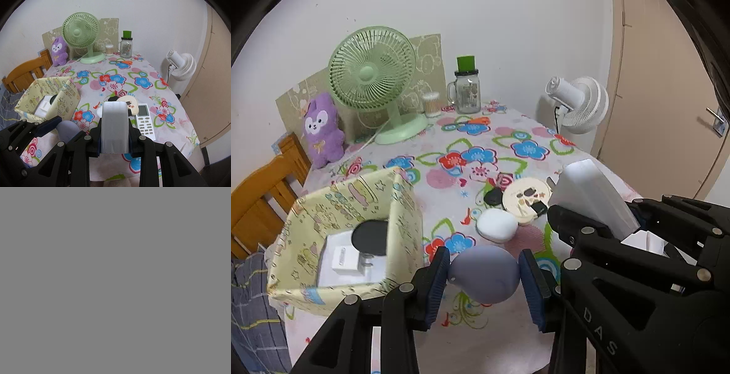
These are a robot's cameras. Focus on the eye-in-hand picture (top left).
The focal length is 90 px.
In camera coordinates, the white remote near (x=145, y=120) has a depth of 8.9 in.
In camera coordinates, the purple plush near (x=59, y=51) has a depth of 17.7 in.
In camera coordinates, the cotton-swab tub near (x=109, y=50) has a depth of 21.3 in.
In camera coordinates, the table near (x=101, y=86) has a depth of 13.6 in.
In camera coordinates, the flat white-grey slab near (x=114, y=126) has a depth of 3.3 in.
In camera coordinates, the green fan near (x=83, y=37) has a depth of 13.5 in.
